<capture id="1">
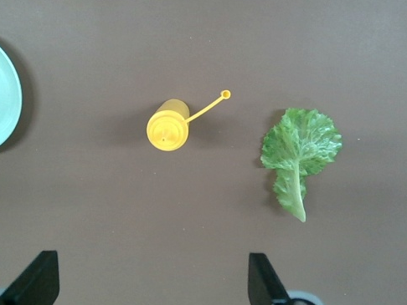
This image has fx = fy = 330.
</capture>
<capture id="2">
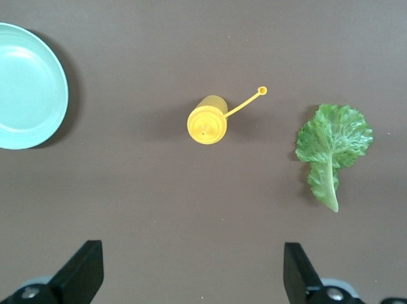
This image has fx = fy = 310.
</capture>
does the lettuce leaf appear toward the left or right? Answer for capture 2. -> right
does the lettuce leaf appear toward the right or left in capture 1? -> right
